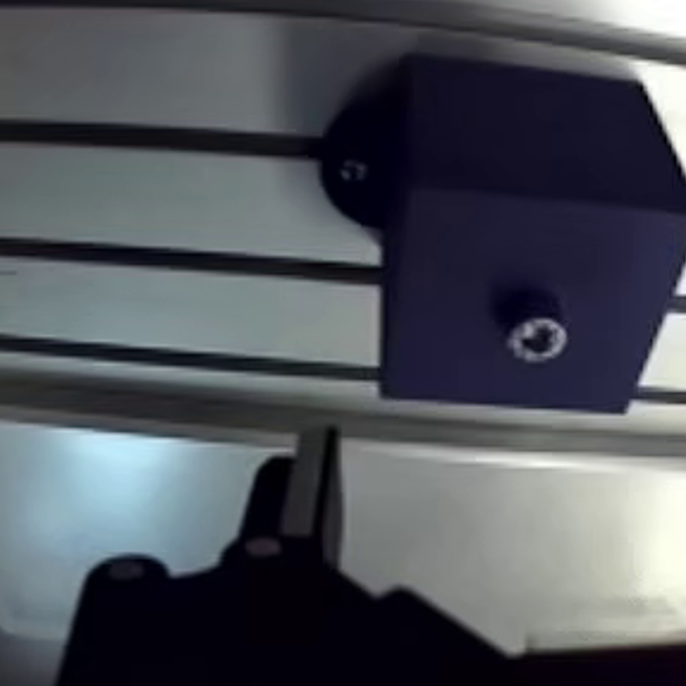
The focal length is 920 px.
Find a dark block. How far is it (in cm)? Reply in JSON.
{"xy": [541, 213], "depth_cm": 21.9}
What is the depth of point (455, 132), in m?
0.233
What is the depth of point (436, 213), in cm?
21.8
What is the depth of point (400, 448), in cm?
37.1
